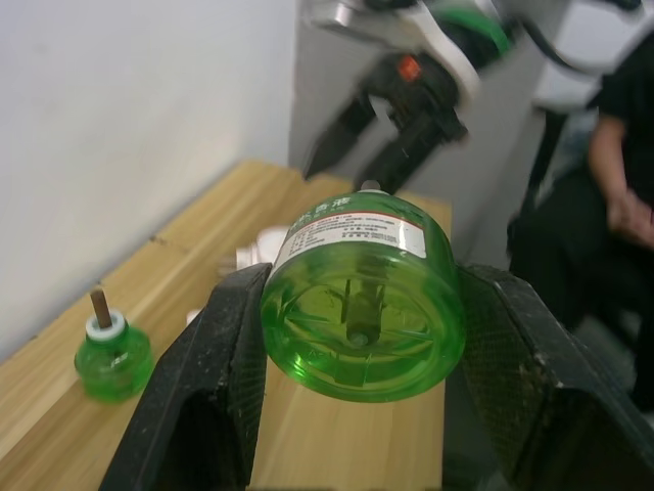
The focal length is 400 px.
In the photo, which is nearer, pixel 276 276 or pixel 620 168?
pixel 276 276

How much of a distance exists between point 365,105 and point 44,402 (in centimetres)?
27.2

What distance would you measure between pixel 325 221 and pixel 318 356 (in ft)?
0.103

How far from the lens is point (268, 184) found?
50.6 cm

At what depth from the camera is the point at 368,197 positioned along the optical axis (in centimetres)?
10.1

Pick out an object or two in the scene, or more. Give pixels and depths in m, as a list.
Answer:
- seated person (624, 154): 0.861 m

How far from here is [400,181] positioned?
0.746 feet

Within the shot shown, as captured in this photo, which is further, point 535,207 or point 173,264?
point 535,207

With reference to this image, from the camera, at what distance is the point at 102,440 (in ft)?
0.782

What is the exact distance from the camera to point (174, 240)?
0.392 meters

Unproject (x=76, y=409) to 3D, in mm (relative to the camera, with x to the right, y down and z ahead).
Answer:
(-151, 106, 250)

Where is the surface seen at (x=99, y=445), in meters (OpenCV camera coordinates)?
(-0.129, 0.121, 0.236)

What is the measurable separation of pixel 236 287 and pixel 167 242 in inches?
13.01

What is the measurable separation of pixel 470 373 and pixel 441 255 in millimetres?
27

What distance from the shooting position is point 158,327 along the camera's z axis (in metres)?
0.299

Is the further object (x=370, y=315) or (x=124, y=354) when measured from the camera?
(x=124, y=354)

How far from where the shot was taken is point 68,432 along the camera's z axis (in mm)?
240

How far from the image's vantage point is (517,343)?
2.56 inches
